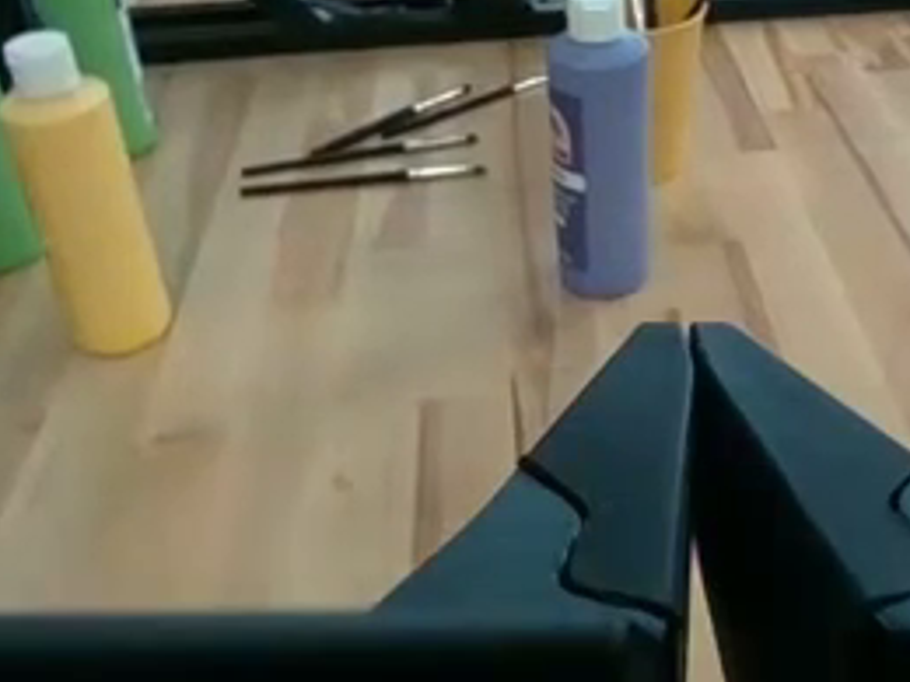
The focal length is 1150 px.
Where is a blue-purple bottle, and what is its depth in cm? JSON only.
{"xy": [600, 57], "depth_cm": 53.2}
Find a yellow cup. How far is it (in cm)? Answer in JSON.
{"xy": [680, 33], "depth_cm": 64.0}
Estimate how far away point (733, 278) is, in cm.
61.2
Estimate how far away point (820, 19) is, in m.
0.898
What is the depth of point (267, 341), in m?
0.576
